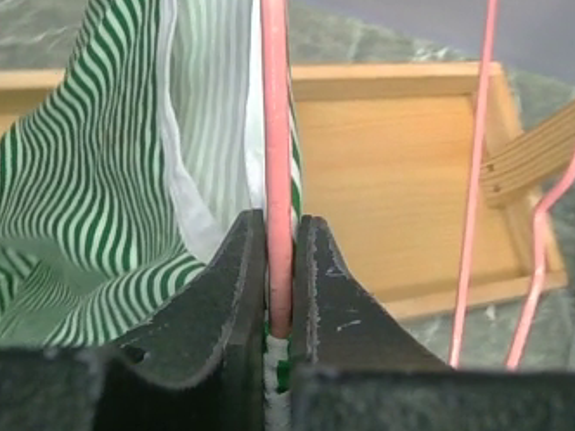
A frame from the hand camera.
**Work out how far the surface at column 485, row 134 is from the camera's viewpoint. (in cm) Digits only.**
69.5

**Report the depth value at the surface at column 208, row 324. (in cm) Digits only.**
8.8

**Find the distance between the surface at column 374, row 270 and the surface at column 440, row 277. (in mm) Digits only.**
69

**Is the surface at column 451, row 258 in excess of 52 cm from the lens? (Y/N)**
Y

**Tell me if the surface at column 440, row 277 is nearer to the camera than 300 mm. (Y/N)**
N

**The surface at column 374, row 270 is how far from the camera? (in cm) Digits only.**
62.6

